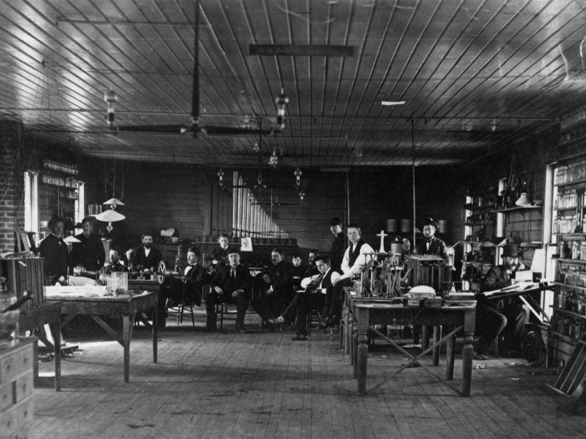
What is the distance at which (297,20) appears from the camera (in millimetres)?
3802

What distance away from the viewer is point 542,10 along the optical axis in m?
3.77

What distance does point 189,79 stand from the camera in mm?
5073

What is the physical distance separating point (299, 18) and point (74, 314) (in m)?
3.54

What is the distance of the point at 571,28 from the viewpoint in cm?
408

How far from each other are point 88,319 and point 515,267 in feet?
20.5

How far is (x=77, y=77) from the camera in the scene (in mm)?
5174

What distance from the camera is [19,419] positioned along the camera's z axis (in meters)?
3.40

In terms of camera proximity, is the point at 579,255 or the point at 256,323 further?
the point at 256,323

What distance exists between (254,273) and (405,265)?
4735 millimetres

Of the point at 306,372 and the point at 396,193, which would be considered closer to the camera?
the point at 306,372

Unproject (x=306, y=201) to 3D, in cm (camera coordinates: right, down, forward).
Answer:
(35, -45, 1329)

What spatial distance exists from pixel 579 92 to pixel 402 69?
2.21 meters

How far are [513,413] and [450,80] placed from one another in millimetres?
3145

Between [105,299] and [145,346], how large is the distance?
84.0 inches

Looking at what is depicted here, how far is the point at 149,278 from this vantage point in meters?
8.37

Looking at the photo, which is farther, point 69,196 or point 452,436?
point 69,196

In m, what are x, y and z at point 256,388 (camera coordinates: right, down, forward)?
(-0.36, 1.65, 5.11)

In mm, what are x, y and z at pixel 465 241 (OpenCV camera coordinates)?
(3552, 454, 10862)

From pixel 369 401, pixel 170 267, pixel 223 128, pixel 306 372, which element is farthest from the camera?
pixel 170 267

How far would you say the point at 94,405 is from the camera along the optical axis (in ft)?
14.4

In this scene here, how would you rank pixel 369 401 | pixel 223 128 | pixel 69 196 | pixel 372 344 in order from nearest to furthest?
pixel 223 128
pixel 369 401
pixel 372 344
pixel 69 196

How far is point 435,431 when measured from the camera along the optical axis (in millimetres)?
4075
